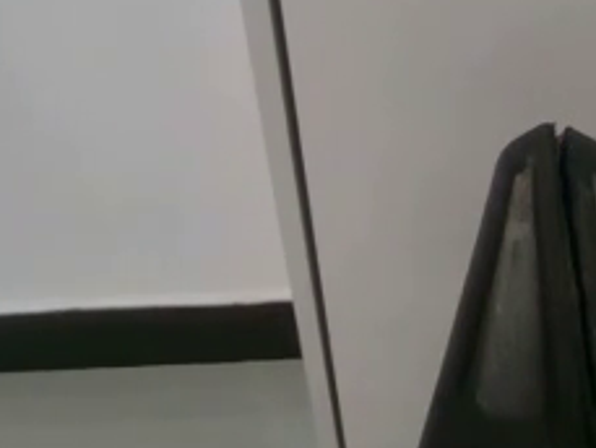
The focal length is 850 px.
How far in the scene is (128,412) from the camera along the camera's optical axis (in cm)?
81.1

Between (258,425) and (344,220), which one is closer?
(344,220)

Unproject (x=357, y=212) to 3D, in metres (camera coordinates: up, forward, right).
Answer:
(0.005, 0.337, 0.024)

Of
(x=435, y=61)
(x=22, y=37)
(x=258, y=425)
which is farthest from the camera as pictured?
(x=258, y=425)

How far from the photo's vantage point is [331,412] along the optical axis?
16.24 inches

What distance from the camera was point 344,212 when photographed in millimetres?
336

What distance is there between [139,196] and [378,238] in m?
0.412

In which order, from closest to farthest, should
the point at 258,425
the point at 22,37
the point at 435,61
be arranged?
the point at 435,61 < the point at 22,37 < the point at 258,425

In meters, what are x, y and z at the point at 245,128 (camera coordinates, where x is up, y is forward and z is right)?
(0.072, 0.669, -0.037)

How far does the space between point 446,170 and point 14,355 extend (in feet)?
2.036

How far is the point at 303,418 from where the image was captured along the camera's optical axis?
779 mm

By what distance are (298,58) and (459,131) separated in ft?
0.212

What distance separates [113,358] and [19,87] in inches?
10.95

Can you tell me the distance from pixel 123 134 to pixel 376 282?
37.5 cm

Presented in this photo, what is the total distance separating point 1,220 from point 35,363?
0.519 ft

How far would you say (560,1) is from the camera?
0.273m

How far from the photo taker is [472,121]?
1.007 feet

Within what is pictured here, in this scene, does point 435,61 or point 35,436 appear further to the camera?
point 35,436

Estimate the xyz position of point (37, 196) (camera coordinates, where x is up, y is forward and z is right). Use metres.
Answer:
(0.023, 0.737, -0.199)

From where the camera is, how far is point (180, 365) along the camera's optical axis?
33.01 inches

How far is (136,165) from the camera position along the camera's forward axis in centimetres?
70.5

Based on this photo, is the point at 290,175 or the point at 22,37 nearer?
the point at 290,175

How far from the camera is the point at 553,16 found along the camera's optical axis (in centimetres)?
27.7
